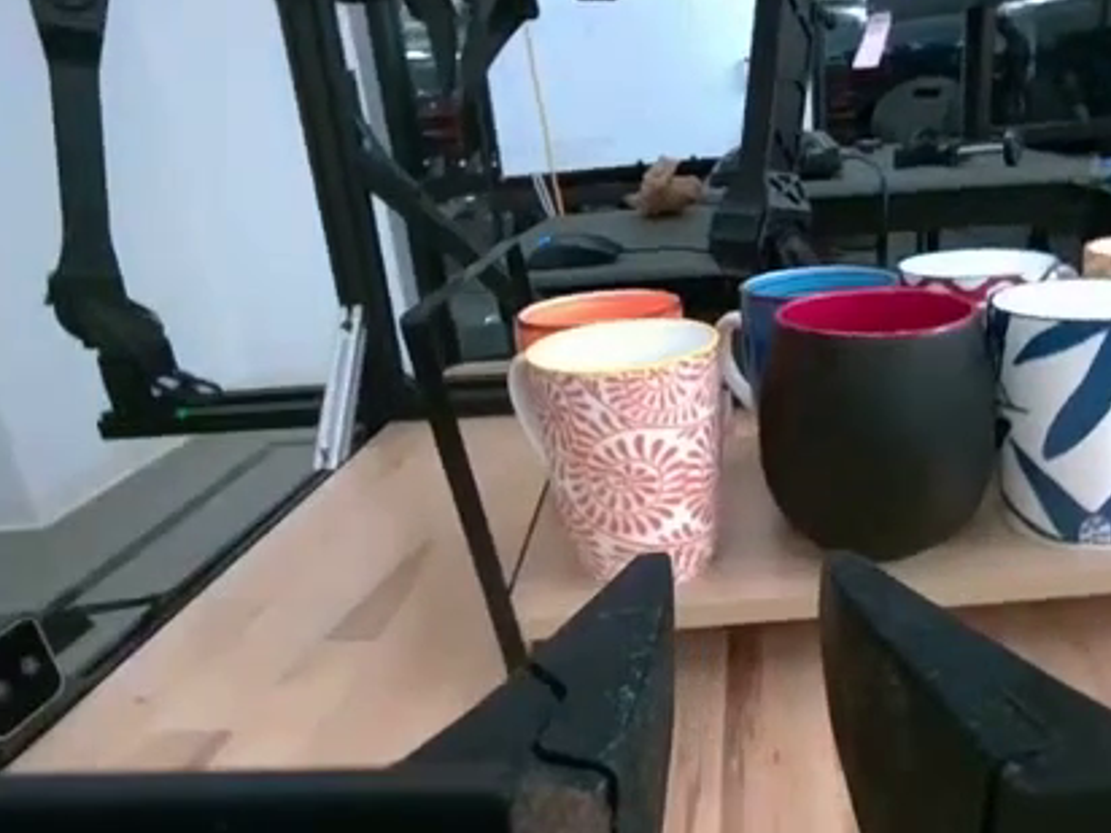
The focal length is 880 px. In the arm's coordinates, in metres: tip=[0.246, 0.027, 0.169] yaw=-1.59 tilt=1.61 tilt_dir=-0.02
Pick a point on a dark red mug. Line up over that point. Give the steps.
Dark red mug: at (880, 419)
Spot straight below the gripper: below the image
Gap right in the image ≈ 0.067 m
Gap up in the image ≈ 0.235 m
Image right, in the arm's axes = (cos(yaw), sin(yaw)) = (cos(-1.59), sin(-1.59)) = (-0.019, -1.000)
Image up, in the arm's axes = (-sin(yaw), cos(yaw)) = (1.000, -0.019)
Move = gap right * image right + gap up * image up = 0.067 * (-0.019, -1.000) + 0.235 * (1.000, -0.019) = (0.234, -0.071) m
Goal = tip + move = (0.246, 0.027) + (0.234, -0.071) = (0.480, -0.044) m
Length of the move = sqrt(0.234^2 + (-0.071)^2) = 0.245 m
Lined up before the move (within 0.02 m)? 0.245 >= 0.02, so no
